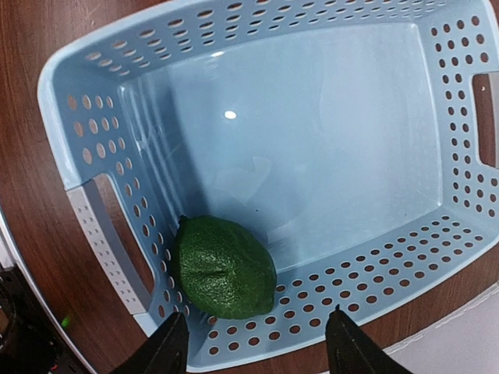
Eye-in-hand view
**Would a 5.1 cm slot accommodate the green fruit widthwise? Write 1 for yes and 0 for no.**
0

**Tell me how far into the scene the green fruit sits, measured from the camera. In centimetres, please. Number only.**
15.8

